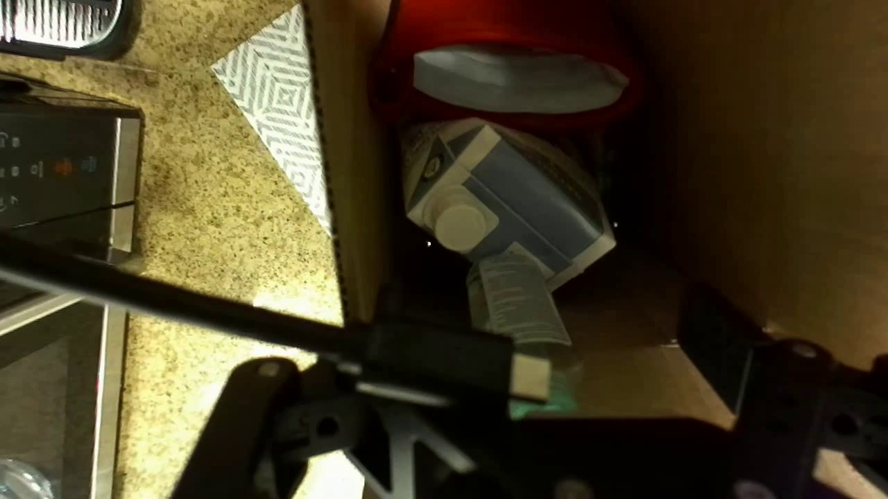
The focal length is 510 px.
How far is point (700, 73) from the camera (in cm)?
26.6
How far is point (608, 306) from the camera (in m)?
0.265
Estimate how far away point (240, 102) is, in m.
0.442
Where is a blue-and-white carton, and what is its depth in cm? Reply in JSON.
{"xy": [513, 195], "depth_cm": 24.0}
